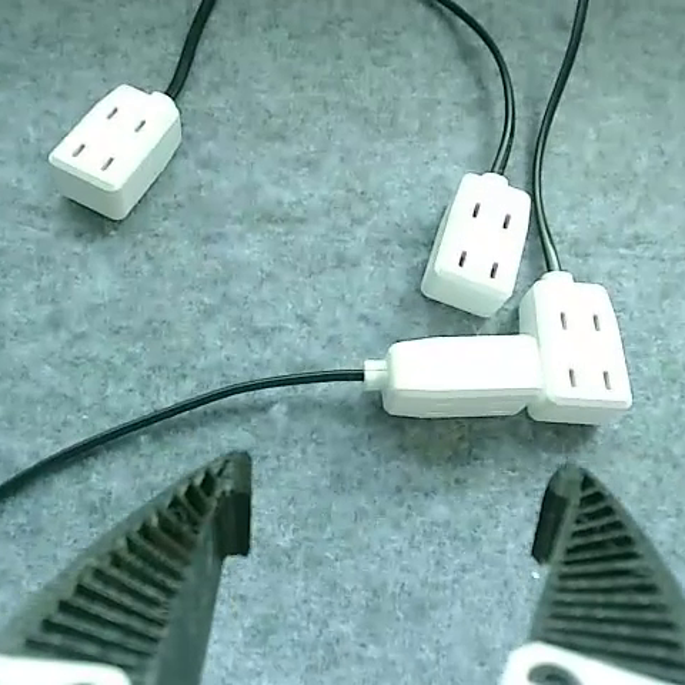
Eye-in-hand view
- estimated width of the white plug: 2.8 centimetres
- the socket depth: 21.8 centimetres
